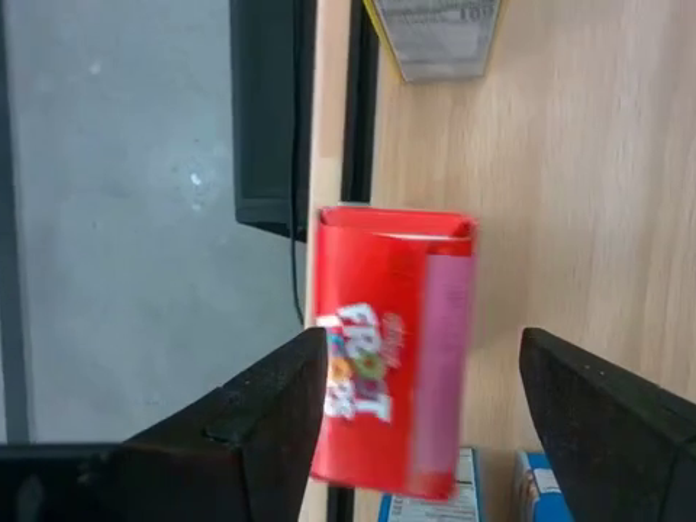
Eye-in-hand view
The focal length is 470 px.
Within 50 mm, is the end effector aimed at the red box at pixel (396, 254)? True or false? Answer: true
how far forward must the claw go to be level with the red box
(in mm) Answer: 5
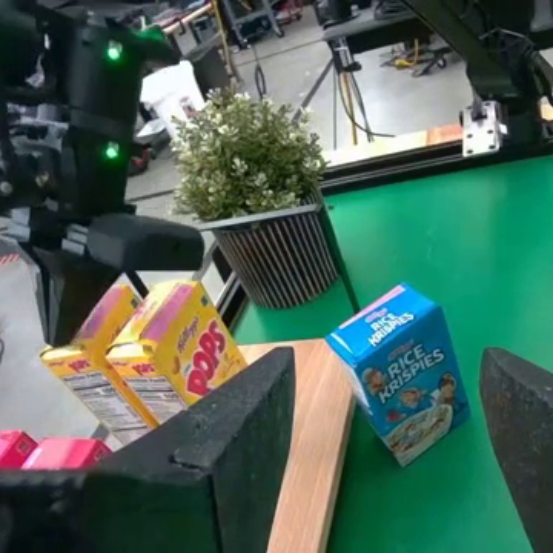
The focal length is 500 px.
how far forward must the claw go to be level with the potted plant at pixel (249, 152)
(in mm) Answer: 404
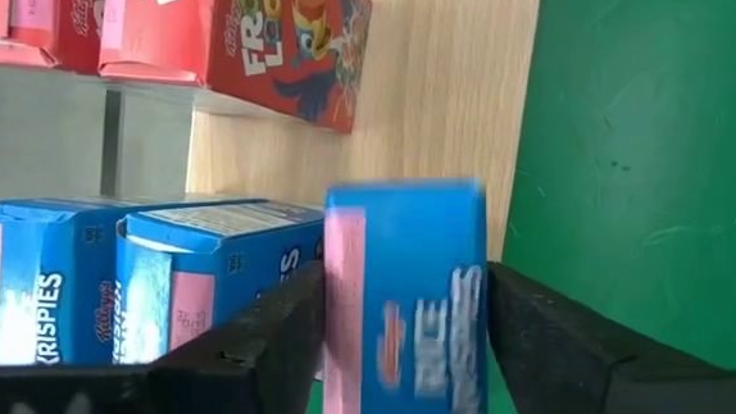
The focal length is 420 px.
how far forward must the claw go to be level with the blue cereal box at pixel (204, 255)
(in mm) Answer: 6
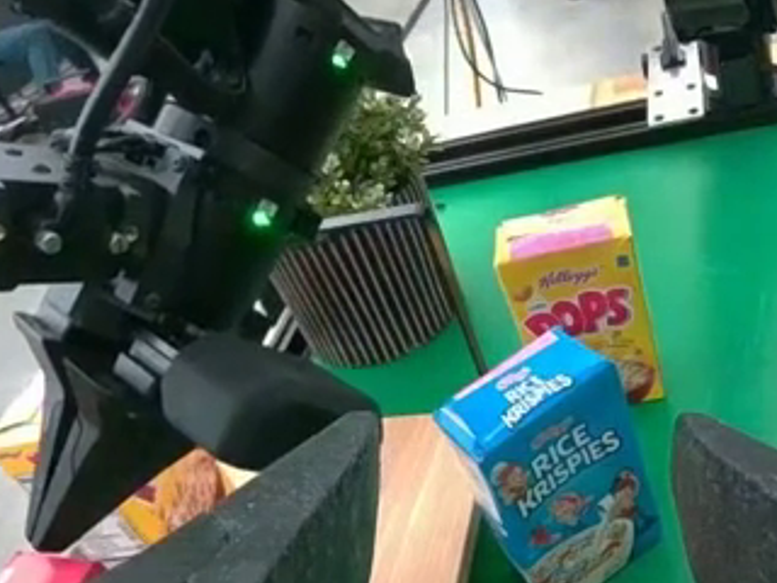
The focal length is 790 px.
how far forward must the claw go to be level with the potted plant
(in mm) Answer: 417
